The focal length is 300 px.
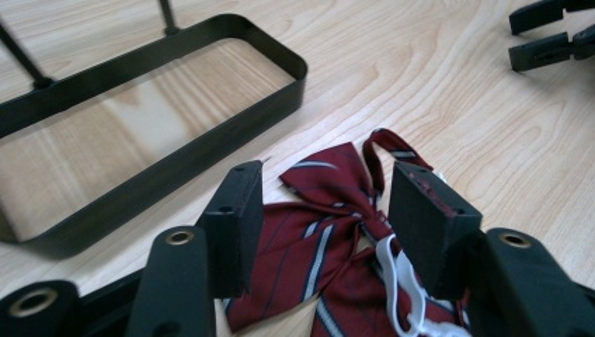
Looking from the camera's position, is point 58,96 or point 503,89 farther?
point 503,89

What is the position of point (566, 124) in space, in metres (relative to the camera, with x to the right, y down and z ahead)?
(0.217, -0.035, 0.242)

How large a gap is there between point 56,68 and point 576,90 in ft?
1.433

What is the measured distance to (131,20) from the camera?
276 millimetres

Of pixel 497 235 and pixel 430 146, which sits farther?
pixel 430 146

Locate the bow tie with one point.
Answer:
(330,232)

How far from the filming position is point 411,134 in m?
0.225

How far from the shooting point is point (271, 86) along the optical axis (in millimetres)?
230

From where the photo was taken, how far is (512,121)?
0.239m

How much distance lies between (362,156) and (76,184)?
0.177 metres

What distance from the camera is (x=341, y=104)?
0.777ft

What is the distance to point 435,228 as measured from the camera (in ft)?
0.245

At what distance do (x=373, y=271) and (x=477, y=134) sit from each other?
142 millimetres

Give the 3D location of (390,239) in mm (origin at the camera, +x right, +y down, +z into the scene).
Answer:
(47, 36, 151)

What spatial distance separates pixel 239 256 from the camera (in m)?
0.074

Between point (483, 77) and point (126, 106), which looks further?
point (483, 77)

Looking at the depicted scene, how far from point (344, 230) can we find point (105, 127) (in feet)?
0.546

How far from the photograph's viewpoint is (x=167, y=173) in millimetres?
170
